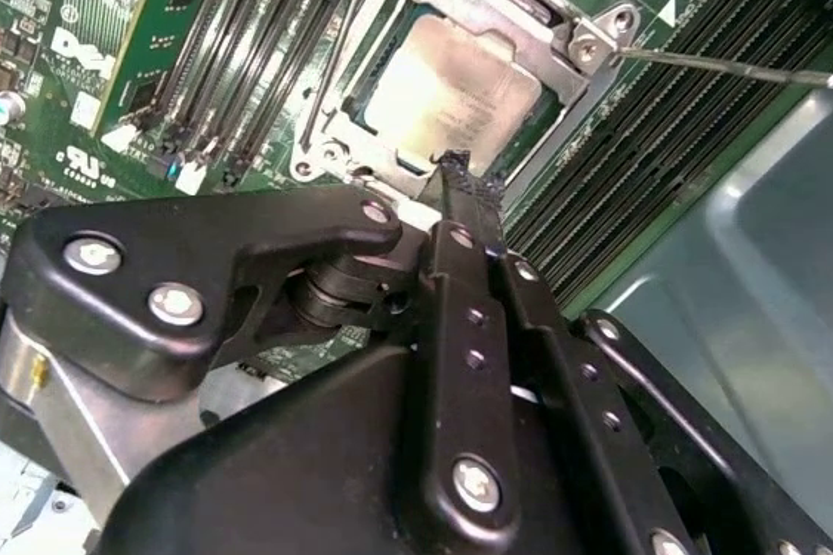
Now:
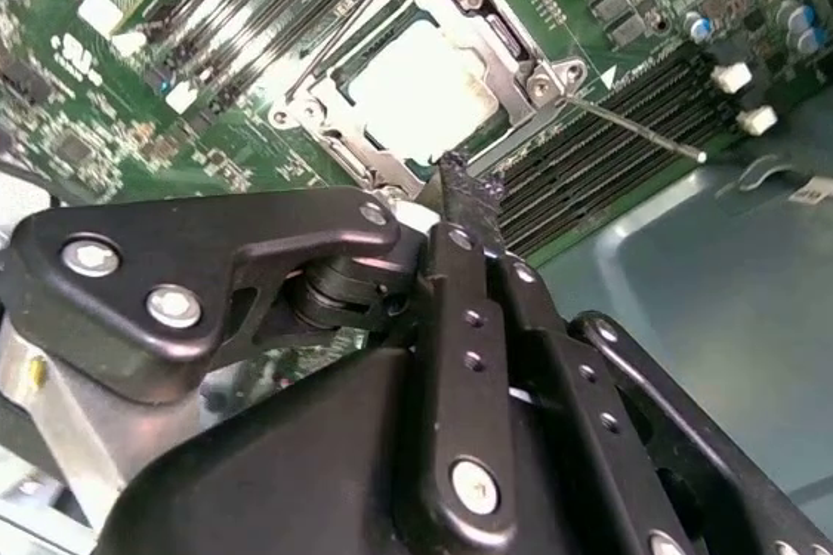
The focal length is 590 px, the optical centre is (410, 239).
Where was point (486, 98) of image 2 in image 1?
[524, 82]
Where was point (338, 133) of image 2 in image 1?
[368, 170]
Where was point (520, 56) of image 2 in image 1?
[552, 22]
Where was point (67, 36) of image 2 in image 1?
[69, 147]
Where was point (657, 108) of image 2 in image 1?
[742, 31]
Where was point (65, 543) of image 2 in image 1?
out of view
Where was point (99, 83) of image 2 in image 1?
[113, 184]
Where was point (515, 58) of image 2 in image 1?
[547, 25]
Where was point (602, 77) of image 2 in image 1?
[661, 15]
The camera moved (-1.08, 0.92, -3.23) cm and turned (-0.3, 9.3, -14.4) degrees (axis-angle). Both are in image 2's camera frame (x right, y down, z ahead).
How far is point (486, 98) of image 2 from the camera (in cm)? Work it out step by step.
In image 1: (524, 82)
Lens distortion: small
With the camera's turn undone = (524, 82) rotated by (0.3, -9.3, 14.4) degrees = (463, 103)
Shift in x = 463 - 486 = -23 px
Pixels from centre = 463 - 410 = 53 px
Depth = (focal length · move right - pixels from centre · move ahead) / shift = (590 · (-1.08) - 53 · (-3.23)) / (-23) = (-637.2 - (-171.19)) / (-23) = -466.01 / (-23) = 20.3 cm
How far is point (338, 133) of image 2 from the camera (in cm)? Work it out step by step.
In image 1: (368, 170)
Lens distortion: small
With the camera's turn undone = (368, 170) rotated by (0.3, -9.3, 14.4) degrees = (290, 145)
Shift in x = 290 - 338 = -48 px
Pixels from centre = 290 - 410 = -120 px
Depth = (focal length · move right - pixels from centre · move ahead) / shift = (590 · (-1.08) - (-120) · (-3.23)) / (-48) = (-637.2 - 387.6) / (-48) = -1024.8 / (-48) = 21.3 cm
